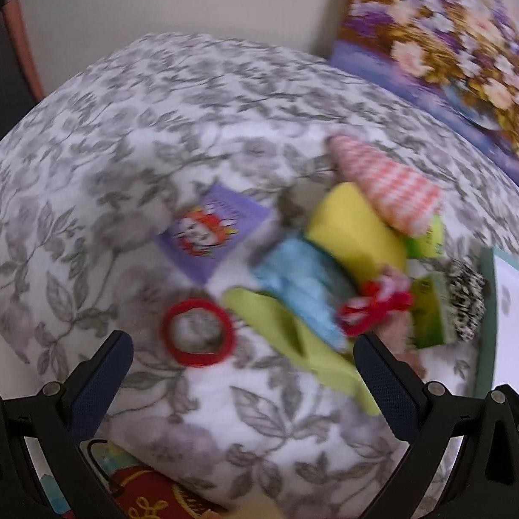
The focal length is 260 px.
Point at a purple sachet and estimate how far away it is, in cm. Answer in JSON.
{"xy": [199, 239], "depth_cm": 19.8}
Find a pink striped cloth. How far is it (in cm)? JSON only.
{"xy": [402, 195], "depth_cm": 21.0}
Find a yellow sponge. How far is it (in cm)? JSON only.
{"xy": [345, 226], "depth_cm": 17.9}
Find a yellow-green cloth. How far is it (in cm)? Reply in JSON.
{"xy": [262, 312], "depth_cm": 20.1}
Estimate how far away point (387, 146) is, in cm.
30.5
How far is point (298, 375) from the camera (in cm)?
18.9
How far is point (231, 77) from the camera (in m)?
0.355
